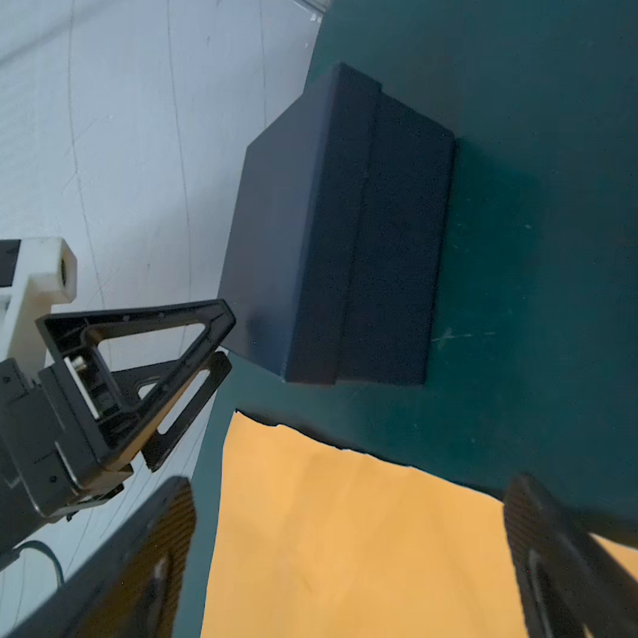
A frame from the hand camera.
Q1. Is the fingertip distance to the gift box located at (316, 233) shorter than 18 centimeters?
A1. yes

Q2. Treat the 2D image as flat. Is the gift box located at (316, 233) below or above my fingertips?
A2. above

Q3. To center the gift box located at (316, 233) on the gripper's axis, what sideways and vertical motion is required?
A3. left 1.0 centimeters and up 2.4 centimeters

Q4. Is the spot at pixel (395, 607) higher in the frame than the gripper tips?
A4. no

